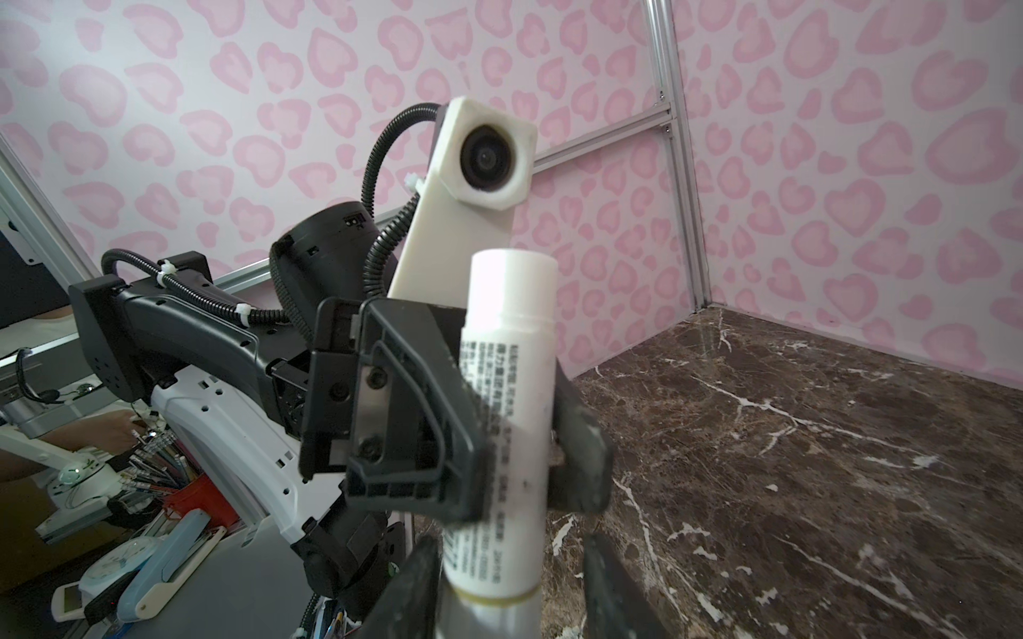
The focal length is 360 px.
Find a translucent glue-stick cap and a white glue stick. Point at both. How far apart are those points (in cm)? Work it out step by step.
Translucent glue-stick cap: at (513, 278), depth ≈ 8.6 cm
White glue stick: at (506, 360), depth ≈ 8.4 cm
Offset across the image ≈ 1.8 cm
Depth offset = 8.6 - 8.4 = 0.2 cm
Straight-line distance = √(offset across the image² + depth offset²) = √(1.8² + 0.2²) = 1.8 cm
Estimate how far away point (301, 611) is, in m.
0.463
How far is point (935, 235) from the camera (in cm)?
44.5
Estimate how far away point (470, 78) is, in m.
0.631
